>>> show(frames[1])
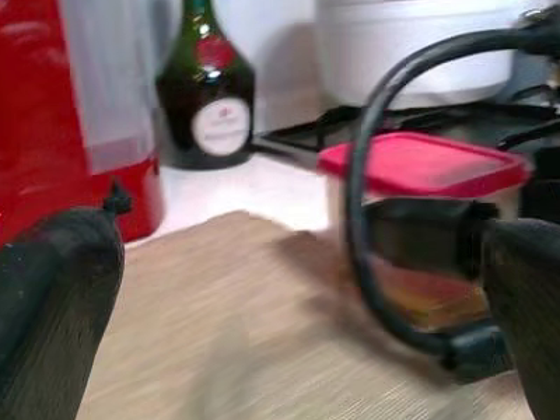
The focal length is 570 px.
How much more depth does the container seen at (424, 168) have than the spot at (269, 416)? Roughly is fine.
5cm

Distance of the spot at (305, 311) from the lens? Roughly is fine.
29cm

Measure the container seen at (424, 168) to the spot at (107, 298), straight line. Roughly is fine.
20cm

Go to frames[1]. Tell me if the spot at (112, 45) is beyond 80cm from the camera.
nope

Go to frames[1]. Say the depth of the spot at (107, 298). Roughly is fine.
9cm

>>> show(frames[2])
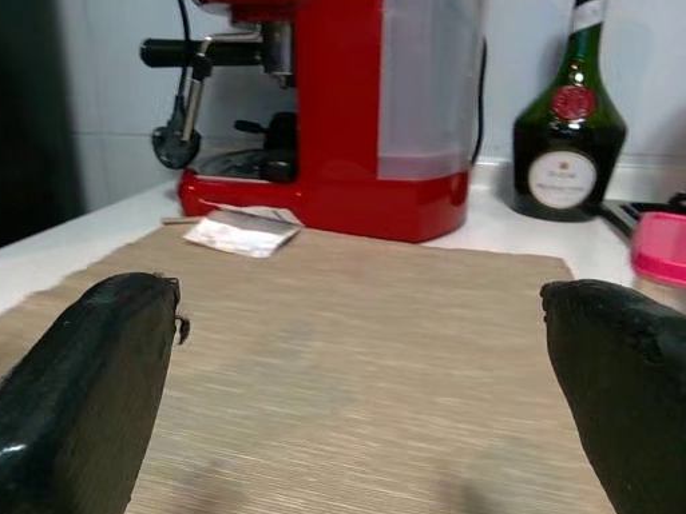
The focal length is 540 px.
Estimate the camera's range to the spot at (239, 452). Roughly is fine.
21cm

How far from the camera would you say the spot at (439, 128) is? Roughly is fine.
44cm

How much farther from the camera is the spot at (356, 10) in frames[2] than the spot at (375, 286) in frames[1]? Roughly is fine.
25cm

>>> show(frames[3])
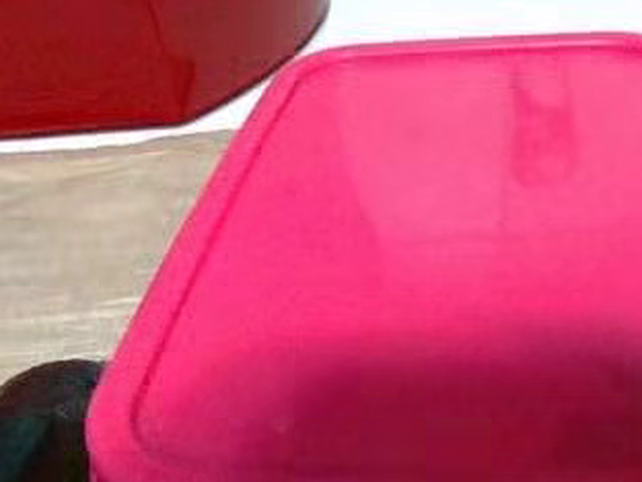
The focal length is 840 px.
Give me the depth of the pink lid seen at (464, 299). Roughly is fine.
8cm

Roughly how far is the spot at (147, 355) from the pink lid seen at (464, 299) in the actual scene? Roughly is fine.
3cm

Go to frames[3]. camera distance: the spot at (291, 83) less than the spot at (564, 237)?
nope

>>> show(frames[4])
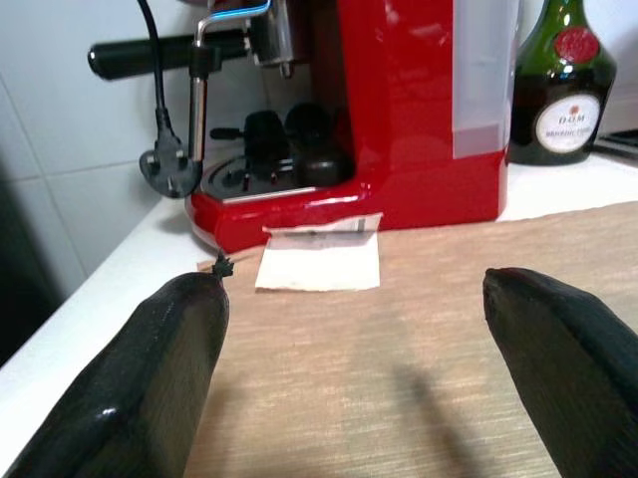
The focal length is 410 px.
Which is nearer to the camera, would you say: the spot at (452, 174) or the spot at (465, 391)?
the spot at (465, 391)

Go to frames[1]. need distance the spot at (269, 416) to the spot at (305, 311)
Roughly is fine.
8cm

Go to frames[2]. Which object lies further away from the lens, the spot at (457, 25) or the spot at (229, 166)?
the spot at (229, 166)

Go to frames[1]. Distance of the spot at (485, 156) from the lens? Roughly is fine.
27cm

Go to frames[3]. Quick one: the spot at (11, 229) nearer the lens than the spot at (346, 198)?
nope

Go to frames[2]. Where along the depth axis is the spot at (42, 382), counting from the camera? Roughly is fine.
6cm

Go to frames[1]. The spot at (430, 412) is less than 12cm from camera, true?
nope

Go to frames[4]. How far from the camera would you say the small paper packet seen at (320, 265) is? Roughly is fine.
26cm

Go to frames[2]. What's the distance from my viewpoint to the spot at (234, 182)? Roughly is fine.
48cm

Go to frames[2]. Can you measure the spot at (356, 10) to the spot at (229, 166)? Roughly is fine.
22cm

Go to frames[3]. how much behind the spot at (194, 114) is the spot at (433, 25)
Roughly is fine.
6cm

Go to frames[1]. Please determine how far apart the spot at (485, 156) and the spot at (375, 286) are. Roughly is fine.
15cm

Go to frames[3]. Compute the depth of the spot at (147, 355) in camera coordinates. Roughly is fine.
7cm

